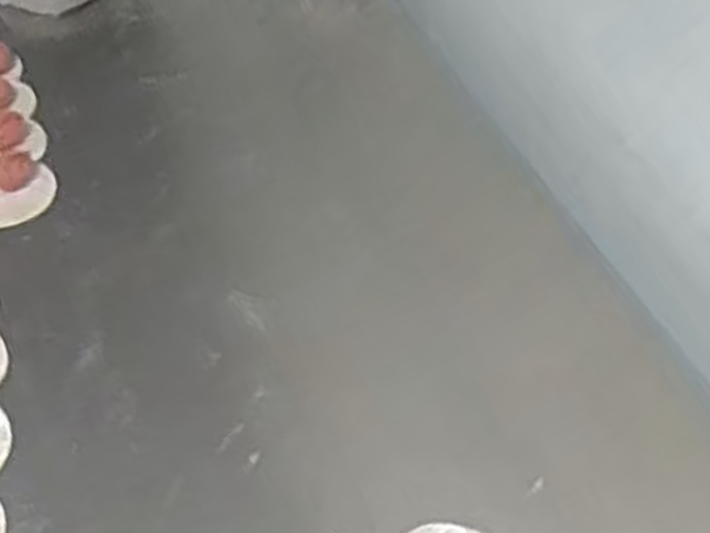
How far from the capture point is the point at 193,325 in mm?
699

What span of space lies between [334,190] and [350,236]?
1.70 inches

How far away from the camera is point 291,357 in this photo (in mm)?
689

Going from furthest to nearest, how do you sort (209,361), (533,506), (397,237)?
(397,237)
(209,361)
(533,506)

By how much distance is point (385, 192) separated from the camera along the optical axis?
85.0 cm

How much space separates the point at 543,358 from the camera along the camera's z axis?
0.671 meters

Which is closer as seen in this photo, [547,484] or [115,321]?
[547,484]

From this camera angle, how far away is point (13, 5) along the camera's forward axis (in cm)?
104.6

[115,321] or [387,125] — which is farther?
[387,125]

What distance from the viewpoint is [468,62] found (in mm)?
870

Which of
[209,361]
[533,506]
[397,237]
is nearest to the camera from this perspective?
[533,506]

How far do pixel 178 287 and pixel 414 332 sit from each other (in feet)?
0.576

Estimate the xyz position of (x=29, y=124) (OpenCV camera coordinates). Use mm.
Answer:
(-290, -126, 875)

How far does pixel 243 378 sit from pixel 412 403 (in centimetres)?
11.3

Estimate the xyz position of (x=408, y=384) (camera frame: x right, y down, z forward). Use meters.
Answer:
(0.035, 0.078, 0.665)

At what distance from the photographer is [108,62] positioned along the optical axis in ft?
3.276

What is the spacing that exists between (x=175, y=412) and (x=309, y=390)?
0.295 ft

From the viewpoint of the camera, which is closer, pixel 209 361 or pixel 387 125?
pixel 209 361

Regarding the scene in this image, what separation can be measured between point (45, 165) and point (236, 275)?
0.700ft

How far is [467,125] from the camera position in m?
0.854

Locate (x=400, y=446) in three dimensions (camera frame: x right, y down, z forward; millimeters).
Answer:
(28, 112, 631)

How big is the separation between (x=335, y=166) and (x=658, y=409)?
346 mm

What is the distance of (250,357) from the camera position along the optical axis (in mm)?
684
